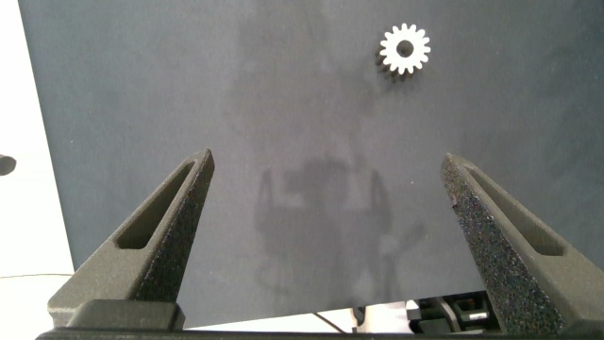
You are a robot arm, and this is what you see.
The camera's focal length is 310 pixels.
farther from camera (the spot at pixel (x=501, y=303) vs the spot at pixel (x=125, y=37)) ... the spot at pixel (x=125, y=37)
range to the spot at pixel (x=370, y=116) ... 11.4 inches
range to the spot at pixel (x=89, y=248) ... 12.2 inches
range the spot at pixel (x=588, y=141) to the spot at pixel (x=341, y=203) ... 9.3 inches
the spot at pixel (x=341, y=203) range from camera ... 11.7 inches
